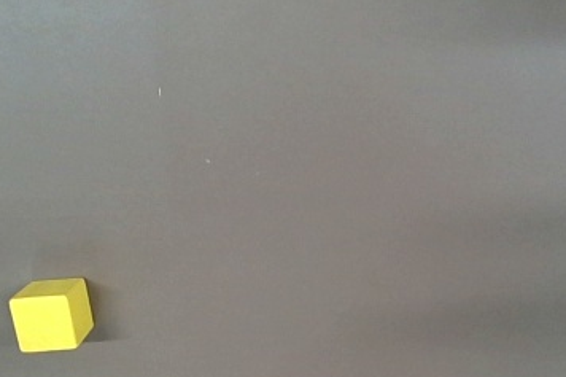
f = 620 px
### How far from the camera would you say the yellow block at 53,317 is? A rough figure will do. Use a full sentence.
From the lens, the yellow block at 53,317 is about 50 cm away.

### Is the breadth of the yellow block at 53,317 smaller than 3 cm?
nope

